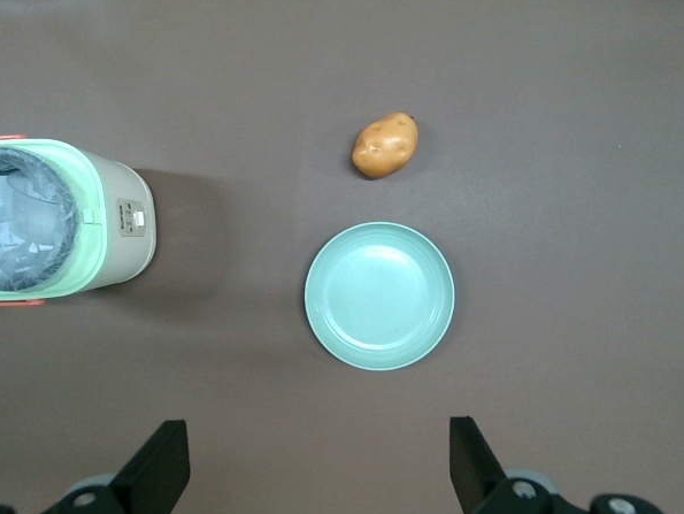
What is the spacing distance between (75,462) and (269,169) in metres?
0.502

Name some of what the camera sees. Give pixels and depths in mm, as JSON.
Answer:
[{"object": "small button panel", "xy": [131, 220], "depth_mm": 515}, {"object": "brown potato", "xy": [385, 145], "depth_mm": 548}, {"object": "pale green plate", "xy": [381, 294], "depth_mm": 602}, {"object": "cooker", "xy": [66, 222], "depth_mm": 434}]

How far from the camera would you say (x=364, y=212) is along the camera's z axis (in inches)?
23.85

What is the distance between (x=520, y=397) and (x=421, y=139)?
0.384 m

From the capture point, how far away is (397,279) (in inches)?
23.65

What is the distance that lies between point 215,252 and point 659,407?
65.9 centimetres

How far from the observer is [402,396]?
0.615 m

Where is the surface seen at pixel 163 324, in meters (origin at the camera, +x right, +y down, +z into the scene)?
(-0.248, 0.095, 0.620)

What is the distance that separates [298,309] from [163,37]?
41.1 cm

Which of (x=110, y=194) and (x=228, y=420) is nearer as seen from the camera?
(x=110, y=194)

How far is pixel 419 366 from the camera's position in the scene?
0.613 m

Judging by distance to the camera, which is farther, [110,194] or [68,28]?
[68,28]

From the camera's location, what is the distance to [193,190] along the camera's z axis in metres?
0.610

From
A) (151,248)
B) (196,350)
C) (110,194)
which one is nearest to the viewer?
(110,194)

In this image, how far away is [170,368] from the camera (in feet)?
2.040

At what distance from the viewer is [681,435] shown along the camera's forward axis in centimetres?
60.9

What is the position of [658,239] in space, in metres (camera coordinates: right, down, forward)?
(0.436, -0.024, 0.597)

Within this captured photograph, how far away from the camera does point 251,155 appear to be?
0.606 metres
